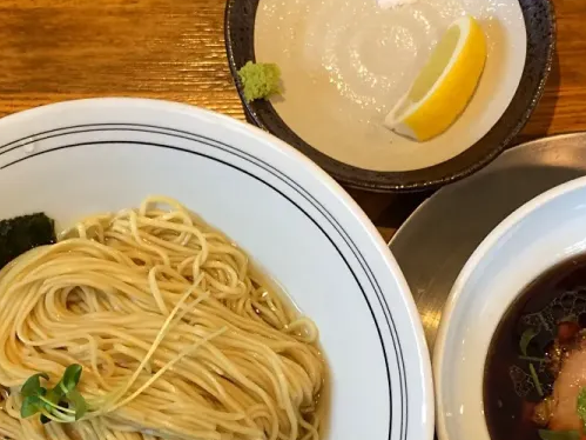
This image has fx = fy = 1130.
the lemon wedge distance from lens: 47.0 centimeters
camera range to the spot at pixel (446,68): 47.4 centimeters
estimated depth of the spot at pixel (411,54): 50.0 centimeters
